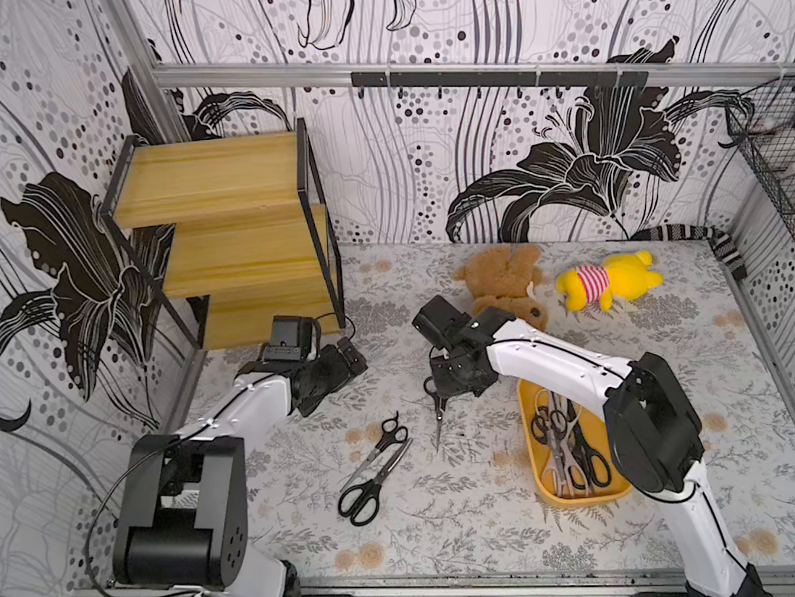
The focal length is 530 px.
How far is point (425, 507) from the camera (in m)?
0.86
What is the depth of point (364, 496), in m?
0.86
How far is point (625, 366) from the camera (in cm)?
57.9
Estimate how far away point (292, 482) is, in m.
0.89
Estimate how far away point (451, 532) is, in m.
0.84
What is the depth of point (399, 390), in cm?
99.8
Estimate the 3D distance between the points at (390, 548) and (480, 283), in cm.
50.8
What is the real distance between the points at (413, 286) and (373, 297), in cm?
9.0
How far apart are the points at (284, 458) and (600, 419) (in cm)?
59.6
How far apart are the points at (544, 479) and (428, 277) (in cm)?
50.3
